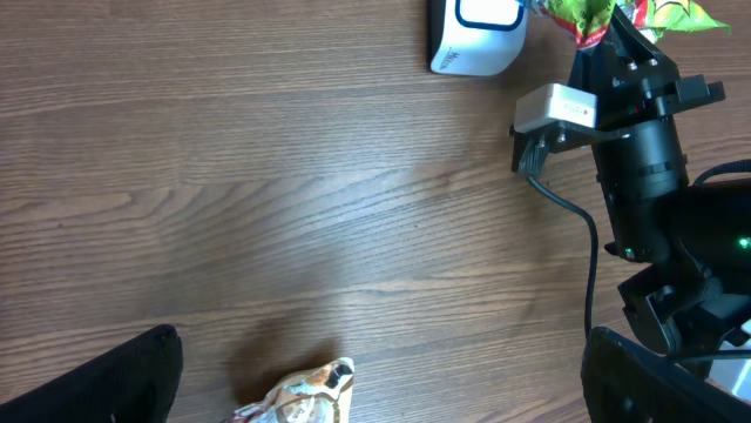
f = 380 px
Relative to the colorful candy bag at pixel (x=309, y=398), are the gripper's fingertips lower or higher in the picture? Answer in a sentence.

In the picture, the gripper's fingertips appear higher than the colorful candy bag at pixel (x=309, y=398).

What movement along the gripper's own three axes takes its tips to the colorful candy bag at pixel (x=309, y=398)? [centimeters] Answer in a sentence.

The move that takes the tool tip to the colorful candy bag at pixel (x=309, y=398), in its own frame, is 6.1 cm left, 22.8 cm down and 16.2 cm forward.

